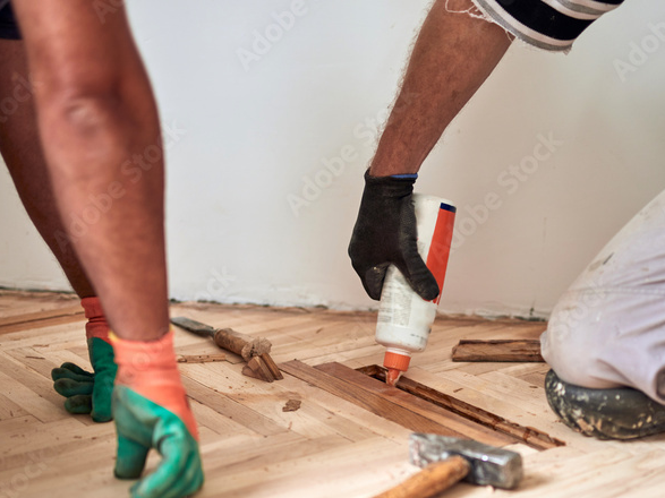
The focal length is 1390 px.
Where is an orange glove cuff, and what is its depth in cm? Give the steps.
Position in the image: (154, 375)
Opposite edges: (113, 333), (197, 438)
Apparent size = sqrt((197 - 113)**2 + (438 - 333)**2) = 134 px
True size ~ 14.2 cm
Depth = focal length * true size / apparent size = 1390 * 14.2 / 134 = 147.3 cm
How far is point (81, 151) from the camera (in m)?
1.39
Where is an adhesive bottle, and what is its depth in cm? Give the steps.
Position in the image: (405, 300)
Opposite edges: (389, 384), (441, 200)
Apparent size = sqrt((441 - 389)**2 + (384 - 200)**2) = 191 px
True size ~ 25.8 cm
Depth = focal length * true size / apparent size = 1390 * 25.8 / 191 = 187.8 cm
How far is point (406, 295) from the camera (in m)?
1.87
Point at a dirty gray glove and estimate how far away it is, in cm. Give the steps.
Position in the image: (389, 237)
Opposite edges: (380, 178), (419, 295)
Apparent size = sqrt((419 - 380)**2 + (295 - 178)**2) = 123 px
True size ~ 16.5 cm
Depth = focal length * true size / apparent size = 1390 * 16.5 / 123 = 186.5 cm
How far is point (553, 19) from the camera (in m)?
1.74
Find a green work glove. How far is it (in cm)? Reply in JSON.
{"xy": [155, 422], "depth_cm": 146.3}
